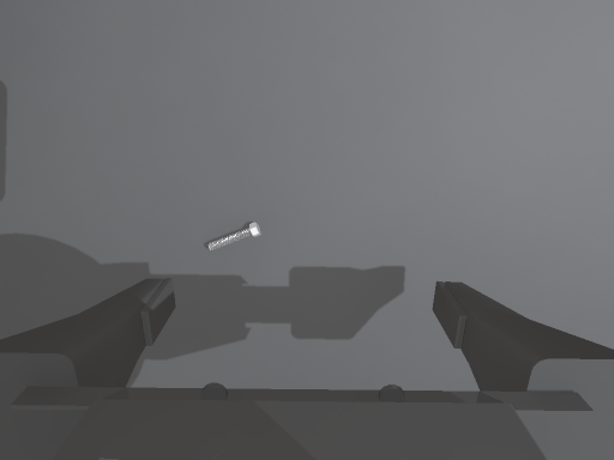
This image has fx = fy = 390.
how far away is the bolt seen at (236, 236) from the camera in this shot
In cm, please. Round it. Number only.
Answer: 14
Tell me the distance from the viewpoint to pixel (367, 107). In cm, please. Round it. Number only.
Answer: 13
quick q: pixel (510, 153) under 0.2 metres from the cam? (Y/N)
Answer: Y
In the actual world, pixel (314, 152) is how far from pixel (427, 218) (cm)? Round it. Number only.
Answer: 5
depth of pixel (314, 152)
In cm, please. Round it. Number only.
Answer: 14
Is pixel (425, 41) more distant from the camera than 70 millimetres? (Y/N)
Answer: Y
